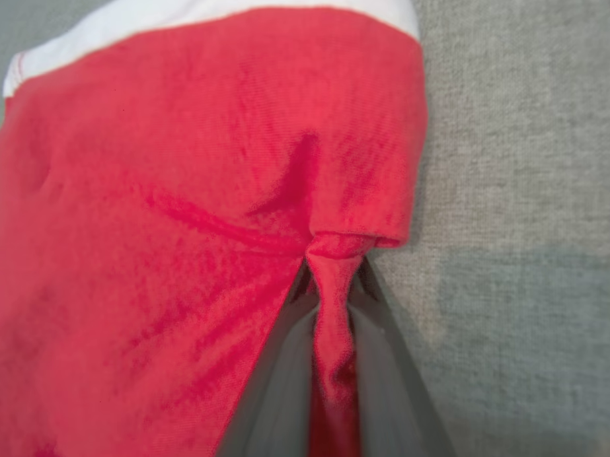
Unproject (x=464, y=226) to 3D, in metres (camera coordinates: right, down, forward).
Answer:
(0.042, -0.001, 0.083)

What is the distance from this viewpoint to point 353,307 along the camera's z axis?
7.4 cm

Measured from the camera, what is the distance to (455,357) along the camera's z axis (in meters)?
0.080

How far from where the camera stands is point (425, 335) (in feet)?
0.274

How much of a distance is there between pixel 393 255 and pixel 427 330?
2.1 cm

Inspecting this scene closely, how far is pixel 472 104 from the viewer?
8.7 cm

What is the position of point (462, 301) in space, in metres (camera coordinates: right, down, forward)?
(0.040, 0.019, 0.081)

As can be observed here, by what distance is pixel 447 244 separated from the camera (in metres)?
0.084

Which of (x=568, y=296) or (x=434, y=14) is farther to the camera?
(x=434, y=14)

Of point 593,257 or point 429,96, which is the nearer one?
point 593,257

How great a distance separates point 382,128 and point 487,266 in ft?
0.143

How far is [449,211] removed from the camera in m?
0.086

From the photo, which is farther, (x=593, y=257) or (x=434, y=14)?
(x=434, y=14)

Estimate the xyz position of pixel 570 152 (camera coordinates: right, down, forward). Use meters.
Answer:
(0.065, -0.019, 0.076)

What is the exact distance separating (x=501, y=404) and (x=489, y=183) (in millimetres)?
54

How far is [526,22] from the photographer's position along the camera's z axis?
0.278 ft

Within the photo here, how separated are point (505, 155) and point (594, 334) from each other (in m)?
0.047

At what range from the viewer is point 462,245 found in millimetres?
83

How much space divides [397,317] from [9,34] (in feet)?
1.129

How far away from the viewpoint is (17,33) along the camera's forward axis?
0.239m
